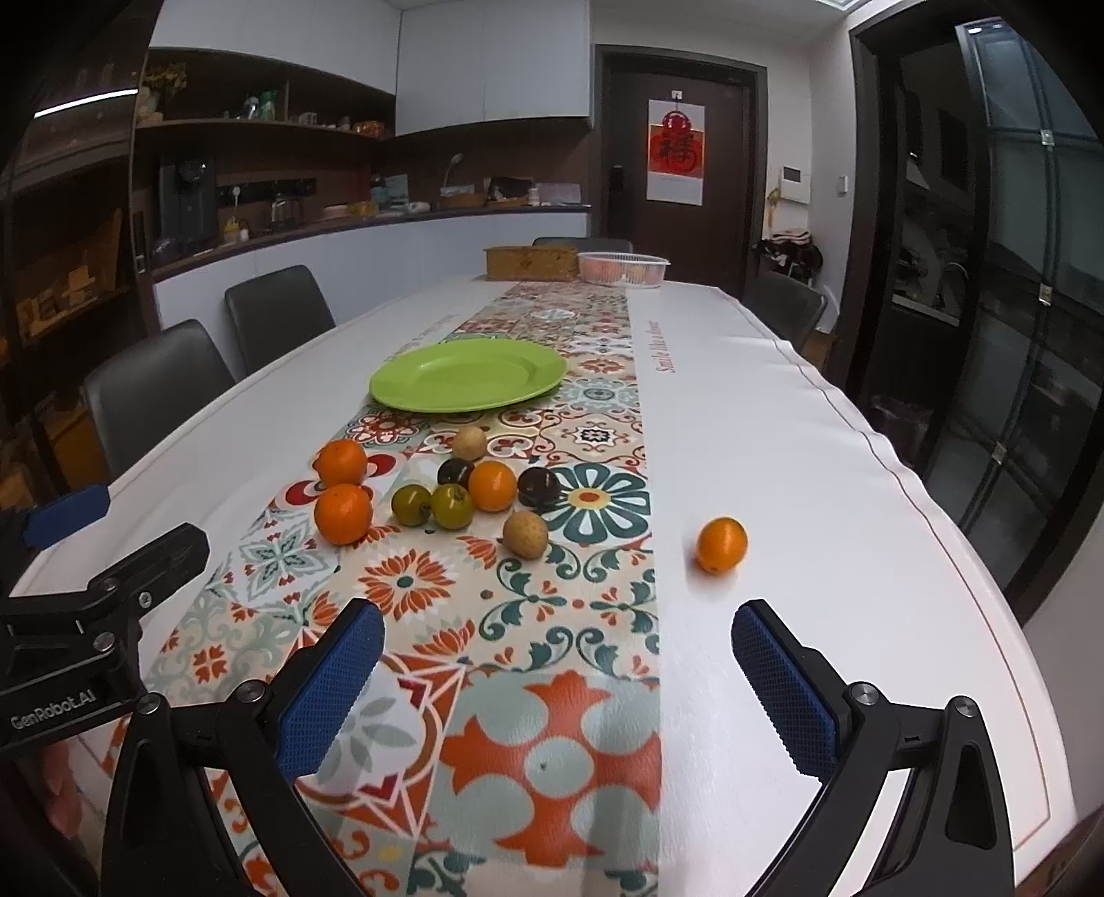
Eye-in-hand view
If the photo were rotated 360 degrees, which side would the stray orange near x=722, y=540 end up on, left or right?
right

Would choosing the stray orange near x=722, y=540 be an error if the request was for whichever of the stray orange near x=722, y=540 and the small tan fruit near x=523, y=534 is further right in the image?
no

